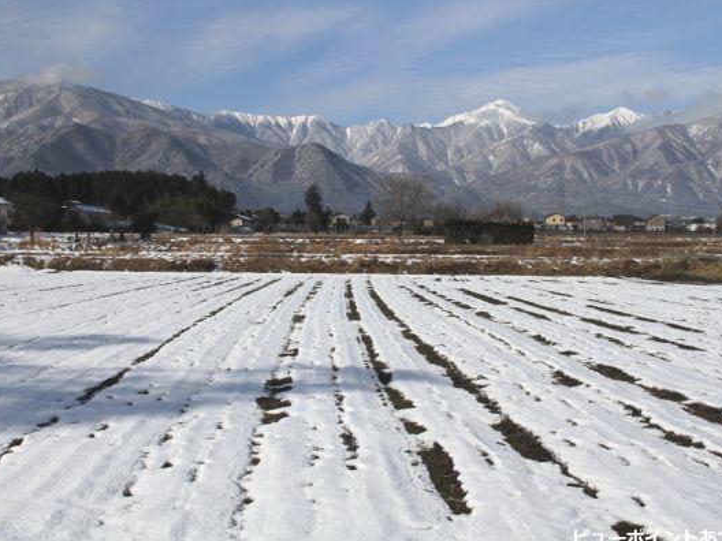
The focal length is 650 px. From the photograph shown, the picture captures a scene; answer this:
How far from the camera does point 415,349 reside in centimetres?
1183

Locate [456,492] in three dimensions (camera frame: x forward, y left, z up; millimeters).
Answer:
(5323, -779, -1821)

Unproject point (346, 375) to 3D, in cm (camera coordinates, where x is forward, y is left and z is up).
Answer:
(965, 21, -155)

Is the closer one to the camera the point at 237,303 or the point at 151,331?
the point at 151,331

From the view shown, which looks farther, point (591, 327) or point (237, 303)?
point (237, 303)

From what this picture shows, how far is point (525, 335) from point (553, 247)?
1597 inches

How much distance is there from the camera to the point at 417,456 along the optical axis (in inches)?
242

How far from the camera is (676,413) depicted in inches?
301

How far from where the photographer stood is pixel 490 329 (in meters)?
14.3

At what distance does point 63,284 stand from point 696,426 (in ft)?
78.1

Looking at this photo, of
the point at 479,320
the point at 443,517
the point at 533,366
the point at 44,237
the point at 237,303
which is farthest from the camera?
the point at 44,237

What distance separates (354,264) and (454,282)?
9633 mm

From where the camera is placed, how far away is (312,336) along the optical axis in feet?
43.0

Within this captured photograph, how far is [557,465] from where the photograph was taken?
19.6 ft

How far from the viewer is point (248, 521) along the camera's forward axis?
477cm

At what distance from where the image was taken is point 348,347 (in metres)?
11.9

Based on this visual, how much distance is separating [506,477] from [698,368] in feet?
20.3

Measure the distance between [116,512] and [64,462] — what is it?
4.26ft

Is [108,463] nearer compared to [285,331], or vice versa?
[108,463]

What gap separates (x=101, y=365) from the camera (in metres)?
10.0

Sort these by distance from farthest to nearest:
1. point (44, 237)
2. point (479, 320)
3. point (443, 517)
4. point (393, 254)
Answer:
point (44, 237), point (393, 254), point (479, 320), point (443, 517)

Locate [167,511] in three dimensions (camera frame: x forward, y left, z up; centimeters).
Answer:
(489, 146, -182)

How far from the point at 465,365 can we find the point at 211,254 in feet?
116
